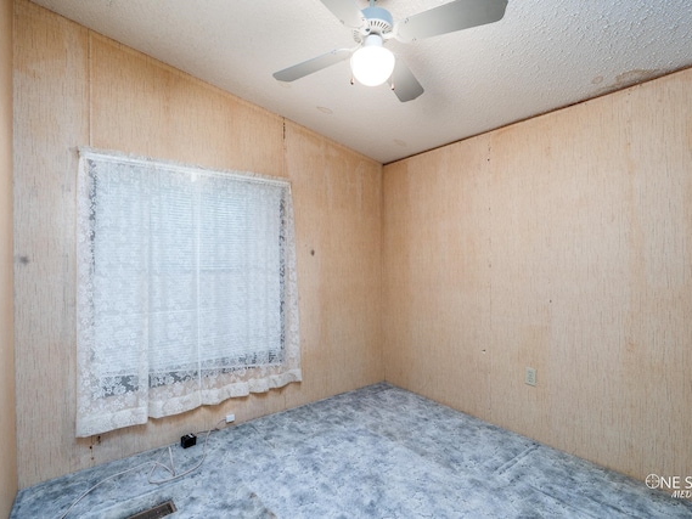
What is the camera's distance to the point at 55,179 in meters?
2.08

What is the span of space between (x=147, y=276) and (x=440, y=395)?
2520mm

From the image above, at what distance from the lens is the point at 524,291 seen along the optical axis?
2490mm

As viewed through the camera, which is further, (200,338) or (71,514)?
(200,338)

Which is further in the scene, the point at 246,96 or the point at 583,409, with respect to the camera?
the point at 246,96

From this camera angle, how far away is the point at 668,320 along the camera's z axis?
1.86 m

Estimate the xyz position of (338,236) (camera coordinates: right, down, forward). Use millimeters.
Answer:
(-67, -221, 3352)

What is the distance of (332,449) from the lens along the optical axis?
2348mm

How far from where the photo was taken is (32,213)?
6.60 feet

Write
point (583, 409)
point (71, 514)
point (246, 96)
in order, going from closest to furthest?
point (71, 514), point (583, 409), point (246, 96)

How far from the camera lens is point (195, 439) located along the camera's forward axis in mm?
2400

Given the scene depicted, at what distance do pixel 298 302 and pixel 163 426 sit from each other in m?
1.29

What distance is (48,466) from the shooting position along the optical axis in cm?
203

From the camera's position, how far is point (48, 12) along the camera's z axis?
6.80 ft

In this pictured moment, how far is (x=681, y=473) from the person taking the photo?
181cm

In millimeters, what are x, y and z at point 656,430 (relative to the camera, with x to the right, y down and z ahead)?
(1715, 948, 1896)

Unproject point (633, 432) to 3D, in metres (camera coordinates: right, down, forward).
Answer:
(1.65, 0.99, 1.98)

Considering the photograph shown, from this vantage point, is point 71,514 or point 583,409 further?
point 583,409

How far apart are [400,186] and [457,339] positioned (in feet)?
5.15

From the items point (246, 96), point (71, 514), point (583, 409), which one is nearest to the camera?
point (71, 514)

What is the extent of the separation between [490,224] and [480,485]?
176 cm

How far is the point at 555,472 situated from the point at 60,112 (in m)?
3.61

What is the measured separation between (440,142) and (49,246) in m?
2.87
